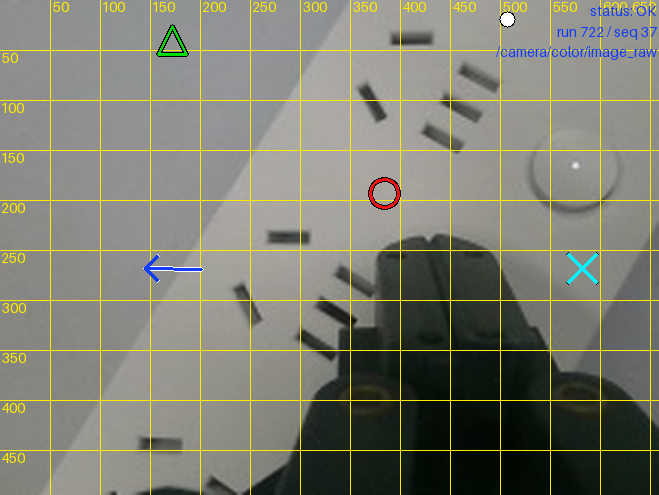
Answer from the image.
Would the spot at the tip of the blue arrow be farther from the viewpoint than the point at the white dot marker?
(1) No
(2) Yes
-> 2
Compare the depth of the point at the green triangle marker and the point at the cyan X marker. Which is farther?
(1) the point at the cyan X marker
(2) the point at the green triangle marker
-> 2
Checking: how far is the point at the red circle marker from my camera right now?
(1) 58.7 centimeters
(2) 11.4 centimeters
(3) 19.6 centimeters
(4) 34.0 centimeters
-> 2
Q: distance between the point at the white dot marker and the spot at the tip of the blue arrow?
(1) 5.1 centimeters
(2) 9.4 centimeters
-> 2
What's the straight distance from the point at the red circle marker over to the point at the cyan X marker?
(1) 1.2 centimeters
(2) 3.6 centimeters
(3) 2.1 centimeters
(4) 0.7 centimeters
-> 2
